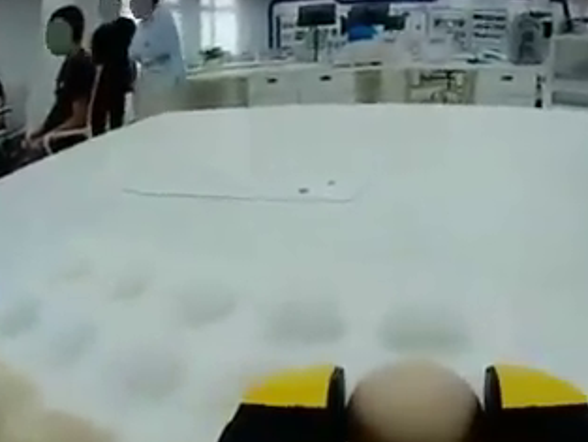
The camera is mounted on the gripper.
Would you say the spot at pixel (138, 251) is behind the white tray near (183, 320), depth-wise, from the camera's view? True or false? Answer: True
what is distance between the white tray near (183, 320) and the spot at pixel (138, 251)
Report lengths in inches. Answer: 5
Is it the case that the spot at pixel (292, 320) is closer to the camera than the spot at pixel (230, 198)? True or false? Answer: True
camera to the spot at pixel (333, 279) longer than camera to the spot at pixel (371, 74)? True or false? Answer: False
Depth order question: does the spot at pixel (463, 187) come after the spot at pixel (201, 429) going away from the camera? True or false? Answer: True
